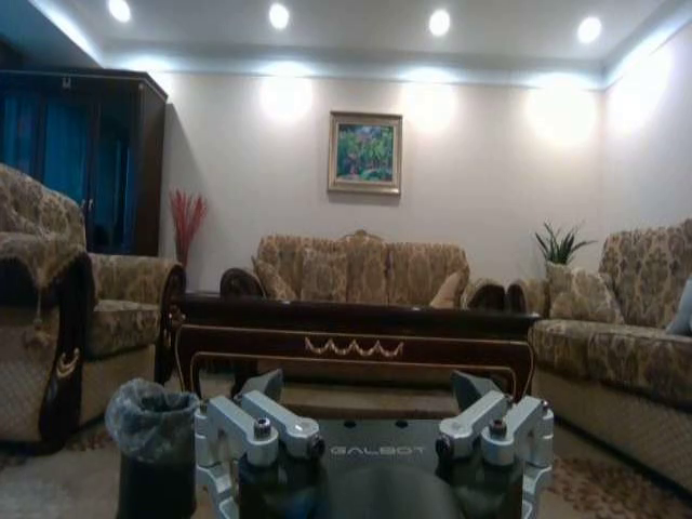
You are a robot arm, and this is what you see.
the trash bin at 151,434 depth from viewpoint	1.0 meters
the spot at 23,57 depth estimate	3.7 meters
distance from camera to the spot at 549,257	3.4 meters
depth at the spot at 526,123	3.8 meters
